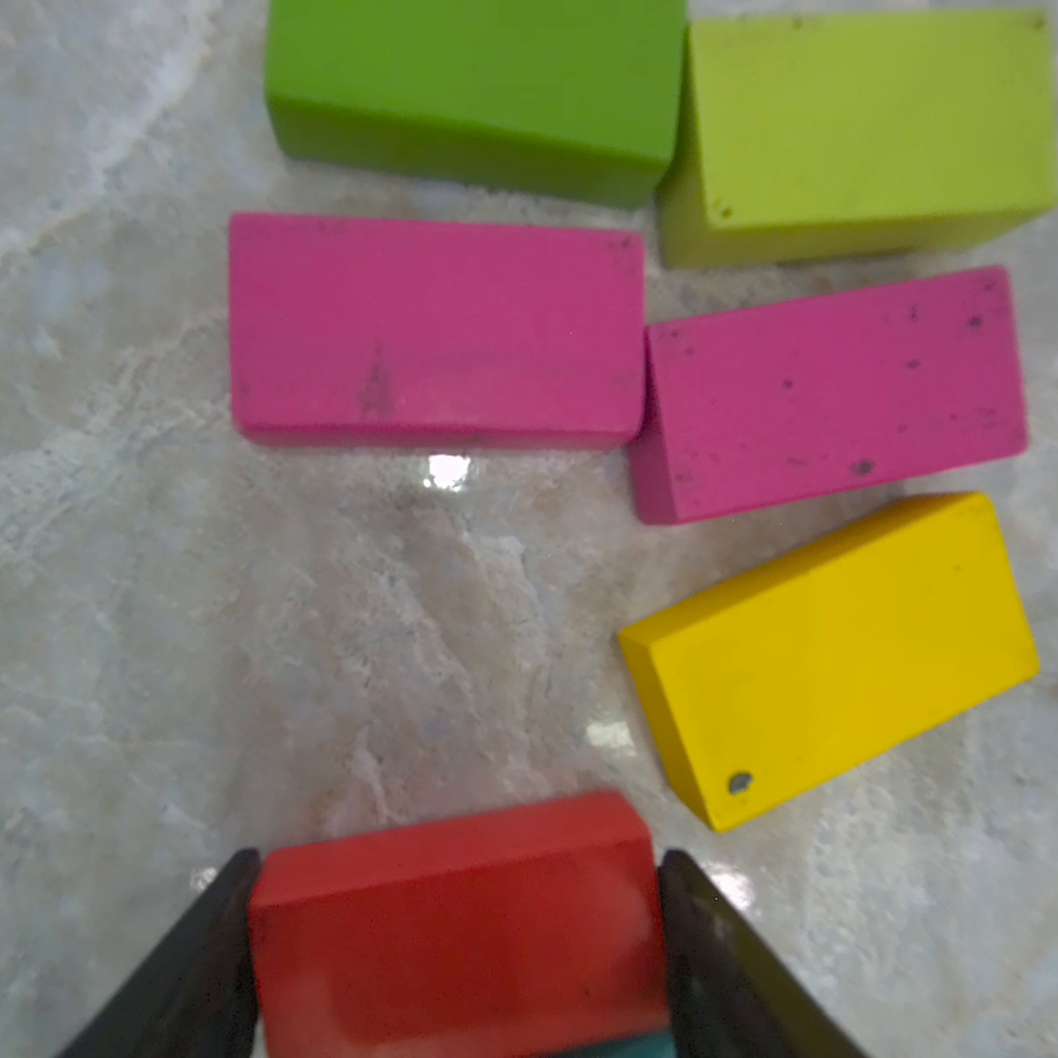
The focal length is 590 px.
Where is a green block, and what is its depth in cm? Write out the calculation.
Pixel: (504, 93)
Opposite edges: (267, 104), (678, 104)
Apparent span = 678 − 267 = 411 px
Actual span ≈ 5.9 cm
Depth = focal length × actual span ÷ apparent span = 590 × 5.9 ÷ 411 = 8.5 cm
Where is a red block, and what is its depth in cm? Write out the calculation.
Pixel: (457, 938)
Opposite edges: (256, 979), (659, 907)
Apparent span = √((659 − 256)² + (979 − 907)²) = 409 px
Actual span ≈ 5.9 cm
Depth = focal length × actual span ÷ apparent span = 590 × 5.9 ÷ 409 = 8.5 cm
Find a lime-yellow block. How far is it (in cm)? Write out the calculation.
Pixel: (868, 134)
Opposite edges: (679, 144), (1056, 124)
Apparent span = √((1056 − 679)² + (144 − 124)²) = 378 px
Actual span ≈ 6.1 cm
Depth = focal length × actual span ÷ apparent span = 590 × 6.1 ÷ 378 = 9.5 cm
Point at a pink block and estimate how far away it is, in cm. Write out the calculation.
Pixel: (410, 332)
Opposite edges: (230, 328), (642, 336)
Apparent span = √((642 − 230)² + (336 − 328)²) = 412 px
Actual span ≈ 5.9 cm
Depth = focal length × actual span ÷ apparent span = 590 × 5.9 ÷ 412 = 8.4 cm
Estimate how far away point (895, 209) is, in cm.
9.1
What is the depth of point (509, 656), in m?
0.102
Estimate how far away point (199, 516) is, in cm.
9.7
